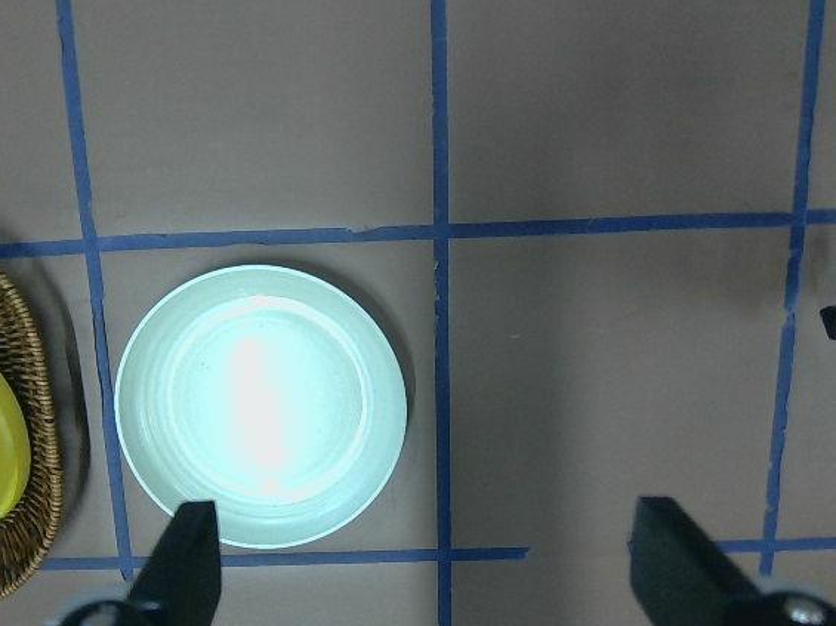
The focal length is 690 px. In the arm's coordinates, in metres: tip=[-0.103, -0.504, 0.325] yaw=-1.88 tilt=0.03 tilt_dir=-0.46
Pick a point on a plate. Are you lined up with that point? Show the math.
Plate: pixel (262, 406)
Where the gripper would land: (400, 326)
Error right in the image ~ -0.097 m
Error up in the image ~ -0.054 m
Image right, in the arm's axes = (cos(yaw), sin(yaw)) = (cos(-1.88), sin(-1.88)) = (-0.304, -0.953)
Image up, in the arm's axes = (-sin(yaw), cos(yaw)) = (0.953, -0.304)
Move = error right * image right + error up * image up = -0.097 * (-0.304, -0.953) + (-0.054) * (0.953, -0.304) = (-0.022, 0.109) m
Target = tip + move = (-0.103, -0.504) + (-0.022, 0.109) = (-0.125, -0.395) m
Length of the move = sqrt((-0.022)**2 + 0.109**2) = 0.111 m
Lined up (within 0.02 m)? 0.111 >= 0.02, so no
